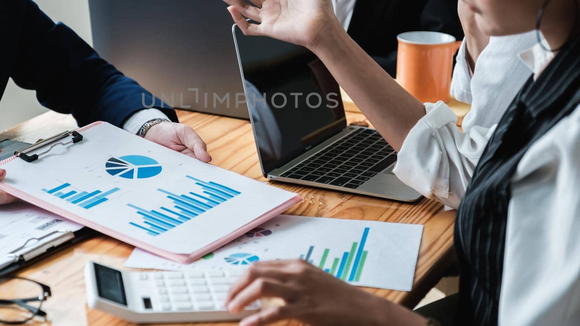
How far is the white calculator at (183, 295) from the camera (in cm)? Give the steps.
Edges: (86, 292), (260, 302)
Physical span: about 18.4 cm
Span in the image = sqrt((260 - 86)^2 + (302 - 292)^2) = 174 px
Focal length: about 1600 px
Depth = focal length * physical span / span in the image = 1600 * 18.4 / 174 = 169.2 cm
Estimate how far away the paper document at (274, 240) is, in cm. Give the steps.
Edges: (134, 249), (414, 273)
Physical span: about 31.2 cm
Span in the image = sqrt((414 - 134)^2 + (273 - 249)^2) = 281 px
Depth = focal length * physical span / span in the image = 1600 * 31.2 / 281 = 177.7 cm
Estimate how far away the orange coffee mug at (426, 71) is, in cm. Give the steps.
Edges: (426, 31), (426, 102)
Physical span: about 9.7 cm
Span in the image = 102 - 31 = 71 px
Depth = focal length * physical span / span in the image = 1600 * 9.7 / 71 = 218.6 cm
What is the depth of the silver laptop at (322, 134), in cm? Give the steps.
Edges: (234, 25), (378, 198)
Physical span: about 28.1 cm
Span in the image = sqrt((378 - 234)^2 + (198 - 25)^2) = 225 px
Depth = focal length * physical span / span in the image = 1600 * 28.1 / 225 = 199.8 cm
